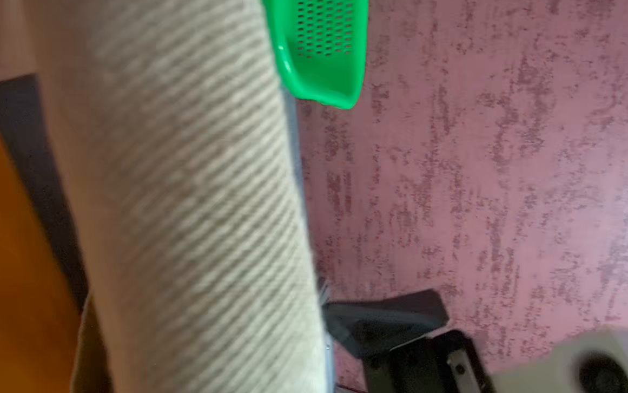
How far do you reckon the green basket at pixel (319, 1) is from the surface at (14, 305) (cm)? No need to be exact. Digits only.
45
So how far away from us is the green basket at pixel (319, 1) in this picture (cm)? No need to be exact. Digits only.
48
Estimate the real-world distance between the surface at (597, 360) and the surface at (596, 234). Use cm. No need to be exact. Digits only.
47
